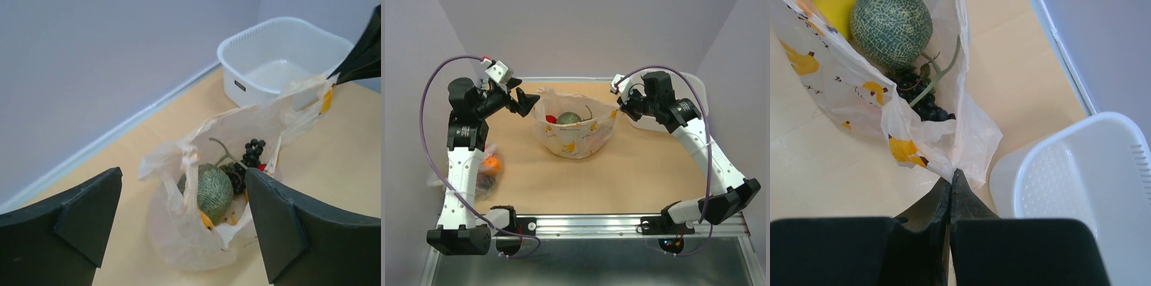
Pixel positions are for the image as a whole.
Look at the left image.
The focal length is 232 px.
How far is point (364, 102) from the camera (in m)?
0.687
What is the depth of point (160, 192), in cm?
56.5
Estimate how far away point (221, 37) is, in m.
0.806
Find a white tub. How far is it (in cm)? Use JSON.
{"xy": [256, 89], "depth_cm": 57.1}
